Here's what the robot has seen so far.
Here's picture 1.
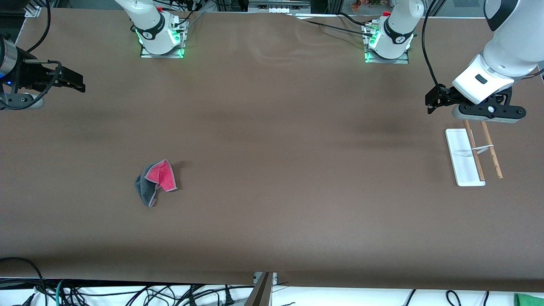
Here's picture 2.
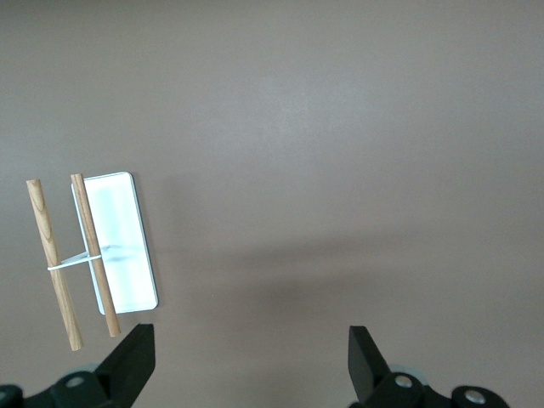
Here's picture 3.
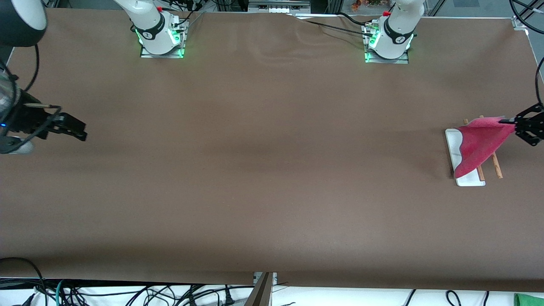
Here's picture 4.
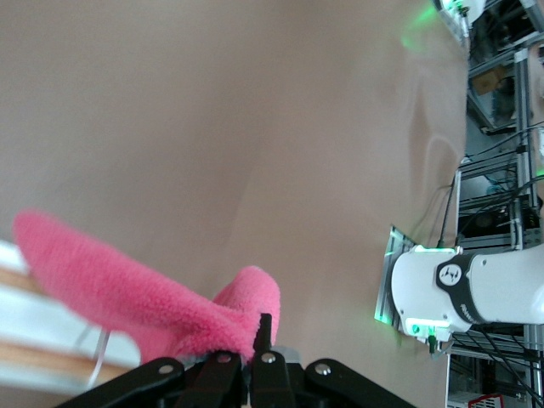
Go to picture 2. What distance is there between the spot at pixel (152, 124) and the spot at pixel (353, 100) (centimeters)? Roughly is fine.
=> Approx. 32 cm
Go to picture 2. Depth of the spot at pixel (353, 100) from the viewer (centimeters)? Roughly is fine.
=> Approx. 50 cm
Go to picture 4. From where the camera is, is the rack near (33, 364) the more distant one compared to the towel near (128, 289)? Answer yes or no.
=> Yes
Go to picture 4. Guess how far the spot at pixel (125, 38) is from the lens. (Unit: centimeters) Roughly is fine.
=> Approx. 42 cm
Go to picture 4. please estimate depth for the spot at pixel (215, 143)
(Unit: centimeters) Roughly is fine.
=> Approx. 47 cm
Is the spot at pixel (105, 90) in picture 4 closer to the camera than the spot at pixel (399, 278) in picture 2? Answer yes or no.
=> Yes
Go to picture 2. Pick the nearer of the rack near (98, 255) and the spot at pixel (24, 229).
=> The rack near (98, 255)
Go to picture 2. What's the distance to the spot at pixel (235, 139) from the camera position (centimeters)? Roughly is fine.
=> Approx. 52 cm
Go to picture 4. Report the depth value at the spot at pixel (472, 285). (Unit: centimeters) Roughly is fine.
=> Approx. 52 cm
